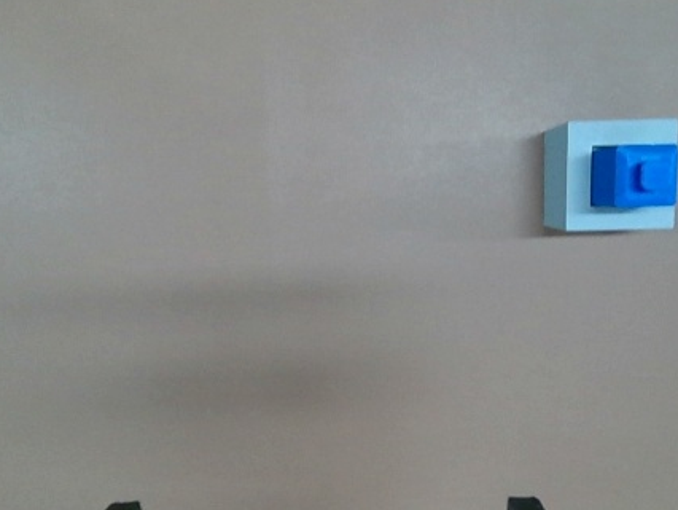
What's the 3D distance the spot at (75, 421) to the spot at (551, 171)? A rough figure will do. Say it as you would aloud.
Answer: Twenty-one inches
Depth reading at the spot at (374, 327)? A rough figure will do. Say it as you would aloud.
Answer: Twenty-four inches
camera to the spot at (75, 421) distance pls
A rough figure will do. Say it as you would aloud.
Answer: Twenty-five inches
